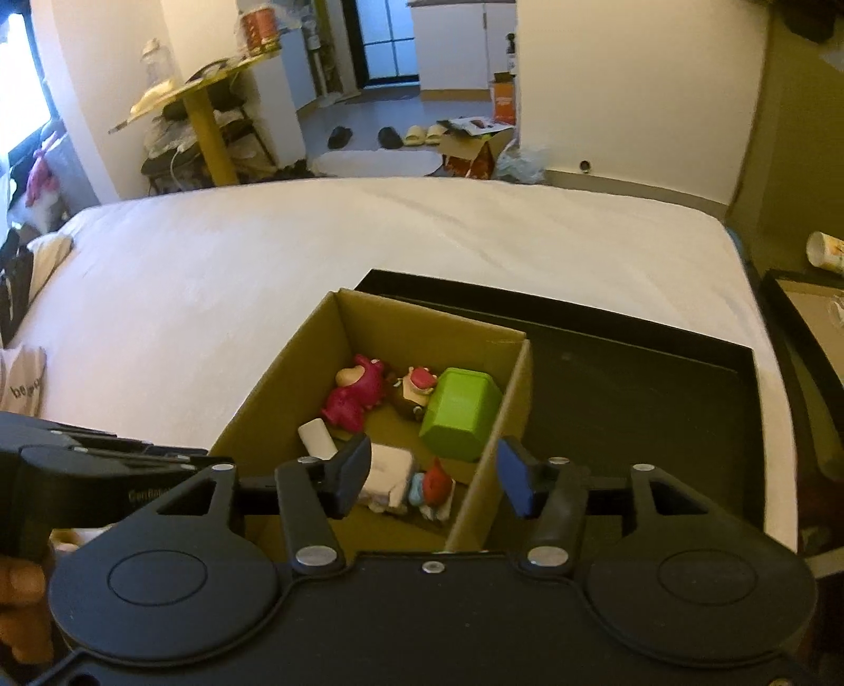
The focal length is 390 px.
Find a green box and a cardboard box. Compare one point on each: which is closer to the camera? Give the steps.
Green box: pixel (464, 403), depth ≈ 26.5 cm
Cardboard box: pixel (349, 322), depth ≈ 30.3 cm
Compare the depths: 26.5 < 30.3
Answer: green box
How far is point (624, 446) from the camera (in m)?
0.283
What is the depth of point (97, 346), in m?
0.436
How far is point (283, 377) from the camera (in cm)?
25.2
